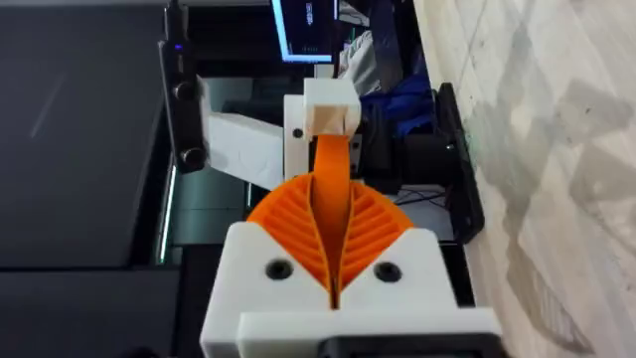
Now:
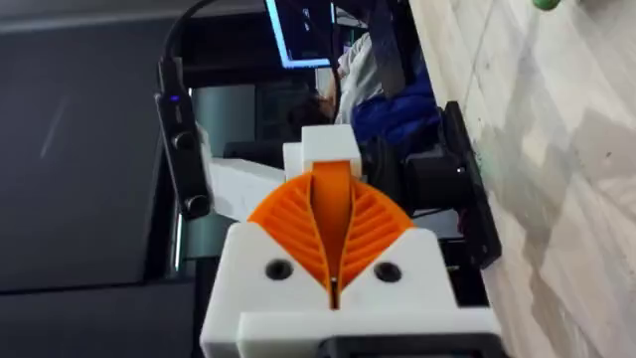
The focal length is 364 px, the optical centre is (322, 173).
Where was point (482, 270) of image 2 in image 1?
[465, 245]
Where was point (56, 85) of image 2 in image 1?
[52, 62]
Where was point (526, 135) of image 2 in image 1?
[514, 109]
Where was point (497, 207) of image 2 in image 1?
[482, 181]
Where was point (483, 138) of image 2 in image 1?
[473, 115]
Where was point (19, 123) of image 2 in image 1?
[11, 99]
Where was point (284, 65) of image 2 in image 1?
[284, 58]
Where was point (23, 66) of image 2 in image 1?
[19, 41]
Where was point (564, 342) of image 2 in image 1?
[538, 304]
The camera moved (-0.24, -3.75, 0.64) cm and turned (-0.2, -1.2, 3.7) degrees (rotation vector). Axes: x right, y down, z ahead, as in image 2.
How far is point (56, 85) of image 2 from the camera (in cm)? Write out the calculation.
Same point in image 1: (52, 62)
Lens distortion: small
Without the rotation = (52, 62) rotated by (0.2, 1.2, -3.7) degrees = (57, 79)
Shift in y = 79 − 85 = -6 px, too small to triangulate
Estimated depth ≈ 278.3 cm
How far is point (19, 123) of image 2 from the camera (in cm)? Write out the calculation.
Same point in image 1: (11, 99)
Lens distortion: small
Without the rotation = (11, 99) rotated by (0.2, 1.2, -3.7) degrees = (20, 119)
Shift in y = 119 − 123 = -4 px, too small to triangulate
Estimated depth ≈ 267.2 cm
